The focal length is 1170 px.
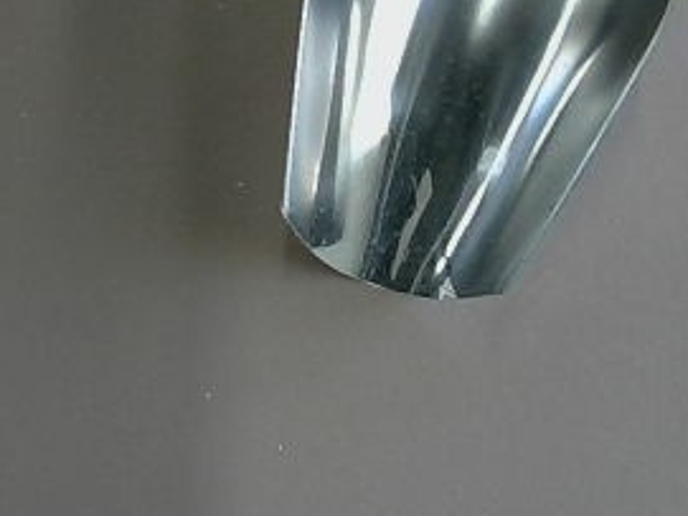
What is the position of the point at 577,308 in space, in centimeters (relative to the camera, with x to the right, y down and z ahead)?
(6.9, 1.5, 35.7)

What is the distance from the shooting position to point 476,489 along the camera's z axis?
1.177 ft

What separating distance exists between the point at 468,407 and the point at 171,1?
0.498ft

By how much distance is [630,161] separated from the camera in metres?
0.355

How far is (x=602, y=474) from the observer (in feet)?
1.177

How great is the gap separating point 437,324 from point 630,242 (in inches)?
2.45

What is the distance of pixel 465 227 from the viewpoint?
34.1 centimetres

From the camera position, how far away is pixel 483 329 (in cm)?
35.7

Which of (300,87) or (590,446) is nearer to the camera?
(300,87)

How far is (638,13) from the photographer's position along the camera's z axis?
0.325m

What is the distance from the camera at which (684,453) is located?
1.177ft

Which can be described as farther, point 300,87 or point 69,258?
point 69,258

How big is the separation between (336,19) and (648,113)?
10.1 centimetres

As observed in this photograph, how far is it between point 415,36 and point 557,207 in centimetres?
6.4

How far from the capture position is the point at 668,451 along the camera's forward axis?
0.359 metres

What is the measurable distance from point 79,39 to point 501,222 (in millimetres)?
138

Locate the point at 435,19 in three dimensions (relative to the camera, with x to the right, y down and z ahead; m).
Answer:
(0.026, -0.068, 0.333)

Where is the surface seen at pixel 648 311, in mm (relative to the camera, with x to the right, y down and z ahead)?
(90, 15, 357)

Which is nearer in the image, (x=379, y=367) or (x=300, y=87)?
(x=300, y=87)

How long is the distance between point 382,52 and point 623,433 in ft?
0.439

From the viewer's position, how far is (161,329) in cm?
35.6
